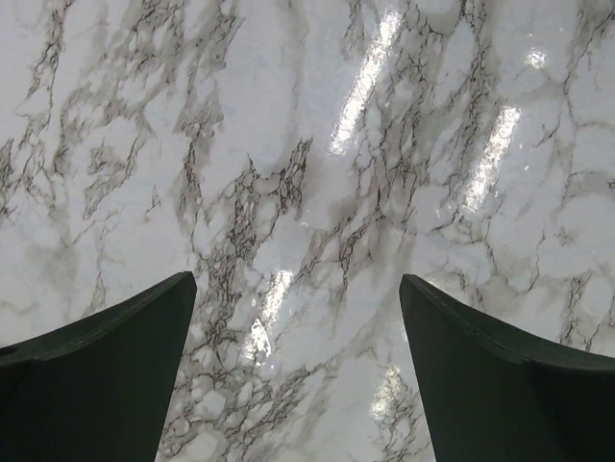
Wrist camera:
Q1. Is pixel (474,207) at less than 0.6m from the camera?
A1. yes

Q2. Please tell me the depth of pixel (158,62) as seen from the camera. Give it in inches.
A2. ~13.1in

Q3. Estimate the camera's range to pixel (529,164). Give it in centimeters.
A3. ~32.0cm

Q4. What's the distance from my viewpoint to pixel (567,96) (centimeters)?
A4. ~31.5cm

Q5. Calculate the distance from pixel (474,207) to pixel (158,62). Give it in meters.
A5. ~0.307m

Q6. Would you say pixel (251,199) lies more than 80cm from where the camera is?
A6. no

